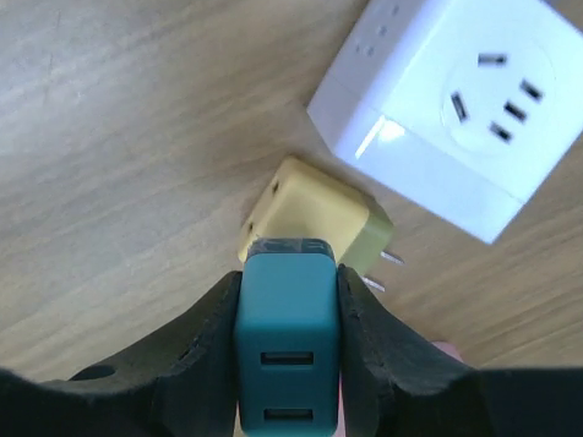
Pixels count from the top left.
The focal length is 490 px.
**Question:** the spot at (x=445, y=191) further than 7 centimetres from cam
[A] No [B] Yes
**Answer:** B

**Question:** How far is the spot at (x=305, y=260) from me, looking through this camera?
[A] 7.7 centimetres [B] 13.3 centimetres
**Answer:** B

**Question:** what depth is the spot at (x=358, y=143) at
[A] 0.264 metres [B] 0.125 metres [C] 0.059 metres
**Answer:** B

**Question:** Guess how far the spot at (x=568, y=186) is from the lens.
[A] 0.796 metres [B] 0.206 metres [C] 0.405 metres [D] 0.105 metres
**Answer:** B

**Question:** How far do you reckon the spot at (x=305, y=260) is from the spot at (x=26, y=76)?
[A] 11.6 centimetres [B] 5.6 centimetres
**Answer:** A

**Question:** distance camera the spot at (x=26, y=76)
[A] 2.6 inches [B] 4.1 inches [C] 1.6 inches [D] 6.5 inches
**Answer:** D

